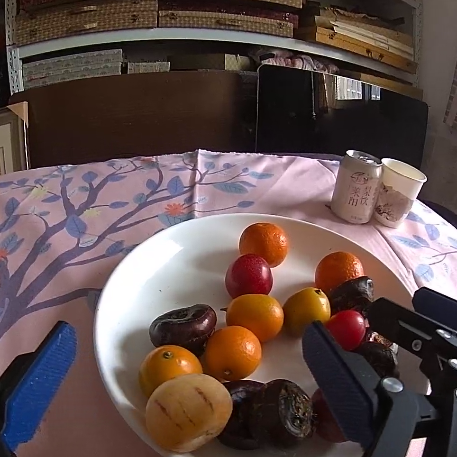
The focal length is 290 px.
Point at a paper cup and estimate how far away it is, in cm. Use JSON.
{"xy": [401, 180], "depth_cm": 30.1}
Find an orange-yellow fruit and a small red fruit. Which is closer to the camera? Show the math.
Orange-yellow fruit: at (264, 240), depth ≈ 24.9 cm
Small red fruit: at (249, 276), depth ≈ 21.8 cm
Comparison: 21.8 < 24.9
Closer to the camera: small red fruit
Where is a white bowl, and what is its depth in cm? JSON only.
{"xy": [180, 265], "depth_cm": 26.3}
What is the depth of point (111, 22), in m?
0.780
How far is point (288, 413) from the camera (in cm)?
11.8
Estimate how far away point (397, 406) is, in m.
0.054
